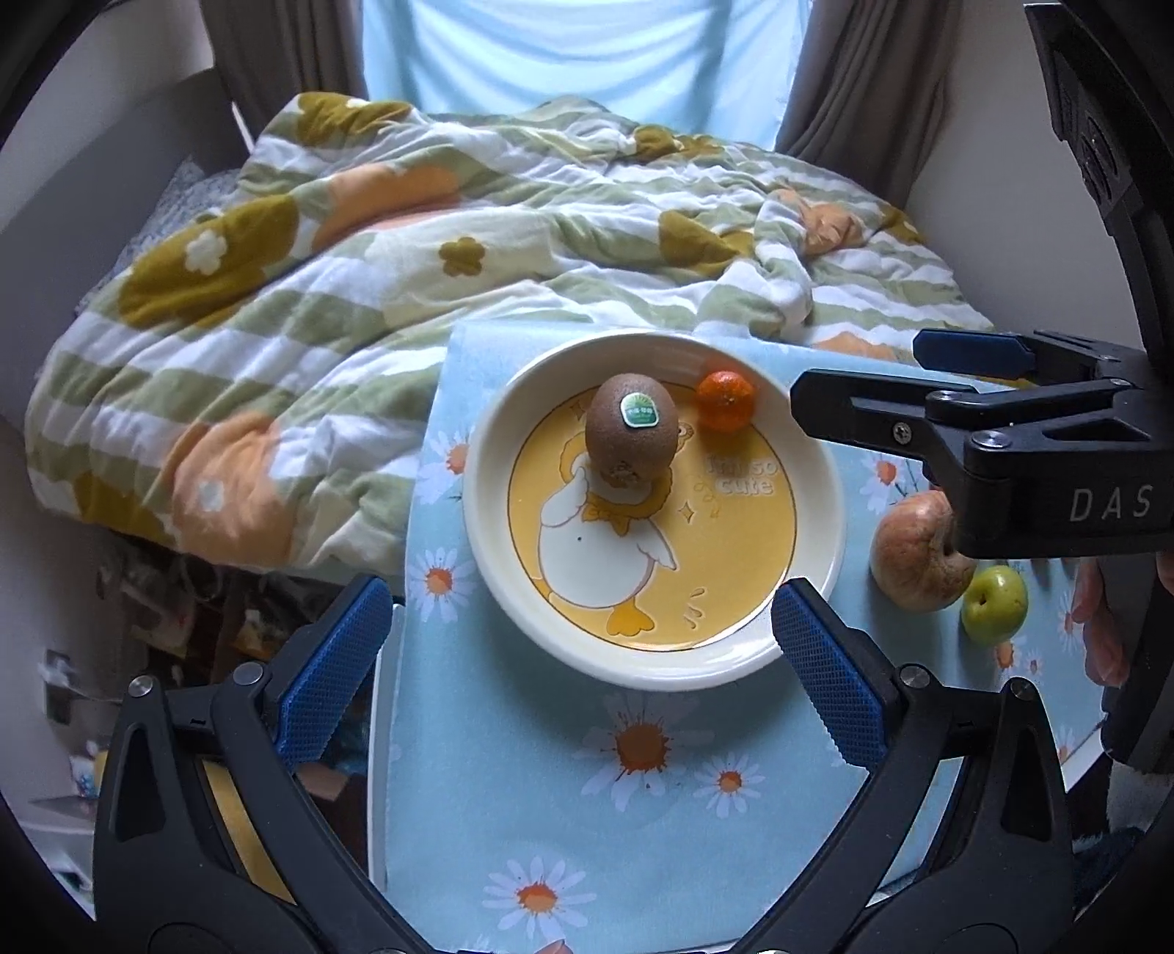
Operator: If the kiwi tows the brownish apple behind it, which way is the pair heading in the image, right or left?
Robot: left
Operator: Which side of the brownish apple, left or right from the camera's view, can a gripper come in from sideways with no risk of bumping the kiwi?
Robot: right
